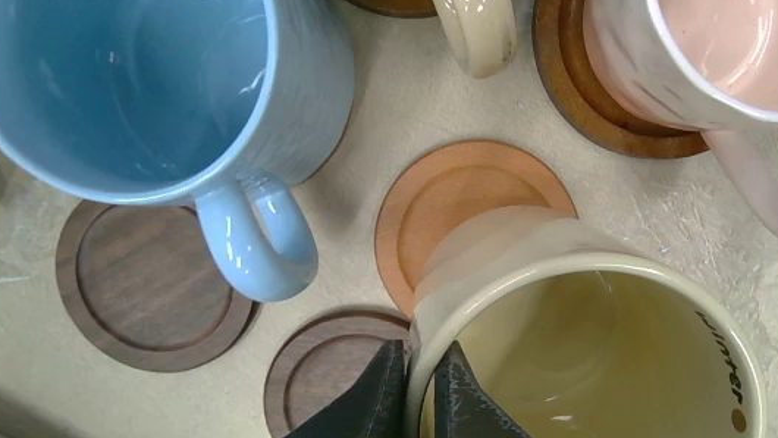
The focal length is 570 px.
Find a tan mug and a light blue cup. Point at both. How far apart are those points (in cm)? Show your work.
Tan mug: at (626, 369), depth ≈ 18.9 cm
Light blue cup: at (165, 63), depth ≈ 22.8 cm
Gap across the image ≈ 20.8 cm
Depth gap = 22.8 - 18.9 = 3.9 cm
Distance = √(gap across the image² + depth gap²) = √(20.8² + 3.9²) = 21.2 cm
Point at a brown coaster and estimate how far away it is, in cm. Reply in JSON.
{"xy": [580, 96], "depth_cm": 23.4}
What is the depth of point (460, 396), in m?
0.103
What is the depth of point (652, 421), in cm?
16.6
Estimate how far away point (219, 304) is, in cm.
25.3
